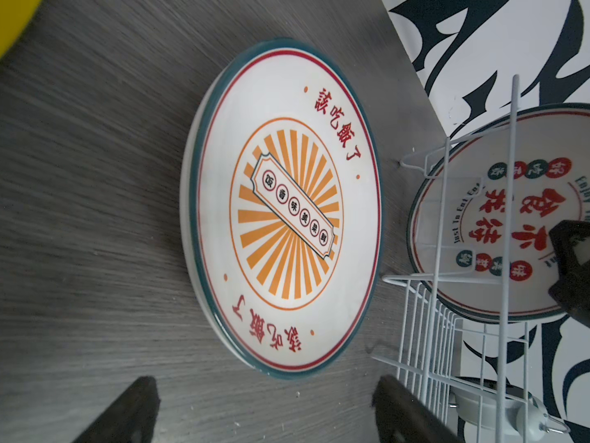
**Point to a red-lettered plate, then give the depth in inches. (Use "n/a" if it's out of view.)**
(477, 214), 12.0 in

